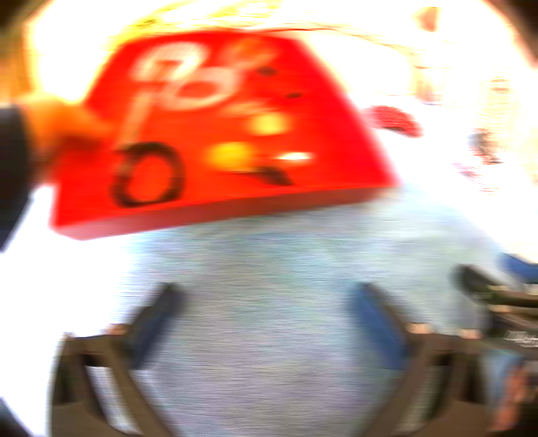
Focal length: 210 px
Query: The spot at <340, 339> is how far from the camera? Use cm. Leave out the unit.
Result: 8.9
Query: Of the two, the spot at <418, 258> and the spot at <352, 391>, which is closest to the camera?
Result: spot at <352, 391>
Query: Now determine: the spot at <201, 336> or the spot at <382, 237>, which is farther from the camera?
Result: spot at <382, 237>
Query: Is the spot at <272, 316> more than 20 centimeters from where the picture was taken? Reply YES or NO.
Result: NO
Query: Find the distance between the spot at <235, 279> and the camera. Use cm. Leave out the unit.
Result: 11.7
